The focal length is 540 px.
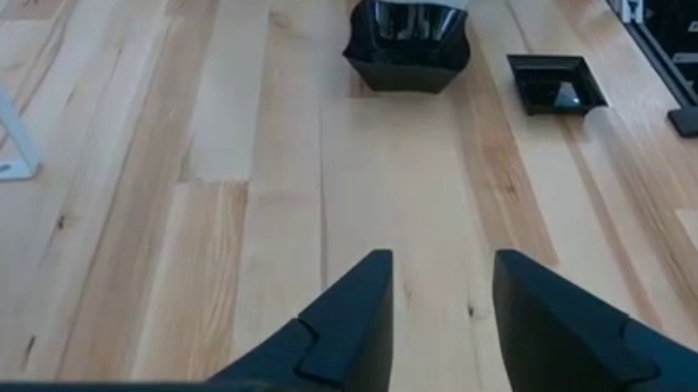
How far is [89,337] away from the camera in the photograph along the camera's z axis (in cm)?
27.3

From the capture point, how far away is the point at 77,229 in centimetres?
31.7

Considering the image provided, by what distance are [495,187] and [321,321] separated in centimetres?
28.1

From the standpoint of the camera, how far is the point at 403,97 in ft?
1.301

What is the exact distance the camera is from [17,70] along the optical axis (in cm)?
41.6

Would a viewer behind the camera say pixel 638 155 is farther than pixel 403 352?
Yes

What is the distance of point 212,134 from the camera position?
369mm

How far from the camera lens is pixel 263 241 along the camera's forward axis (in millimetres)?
311

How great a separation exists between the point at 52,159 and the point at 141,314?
13.6cm

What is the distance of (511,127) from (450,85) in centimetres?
6.1

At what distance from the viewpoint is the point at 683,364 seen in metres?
0.059

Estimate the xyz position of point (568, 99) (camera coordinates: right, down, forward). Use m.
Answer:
(0.163, -0.072, 0.387)

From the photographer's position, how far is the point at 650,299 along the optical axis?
28.3 cm

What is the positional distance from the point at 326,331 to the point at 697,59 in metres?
0.727

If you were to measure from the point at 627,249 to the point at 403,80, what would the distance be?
0.189 meters

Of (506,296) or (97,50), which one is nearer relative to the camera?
(506,296)

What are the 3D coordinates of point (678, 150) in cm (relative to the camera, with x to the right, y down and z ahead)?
(23.3, -3.2, 36.0)

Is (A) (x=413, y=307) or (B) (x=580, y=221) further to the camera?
(B) (x=580, y=221)

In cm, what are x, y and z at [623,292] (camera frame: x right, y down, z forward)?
(15.1, 5.3, 28.5)

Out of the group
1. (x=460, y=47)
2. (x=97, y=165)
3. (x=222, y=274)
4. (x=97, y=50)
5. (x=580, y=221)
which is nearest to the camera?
(x=222, y=274)

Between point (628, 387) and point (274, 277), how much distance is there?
9.83 inches

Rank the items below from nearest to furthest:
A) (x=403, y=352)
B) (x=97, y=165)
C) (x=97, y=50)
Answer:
(x=403, y=352)
(x=97, y=165)
(x=97, y=50)

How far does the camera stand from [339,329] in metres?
0.072
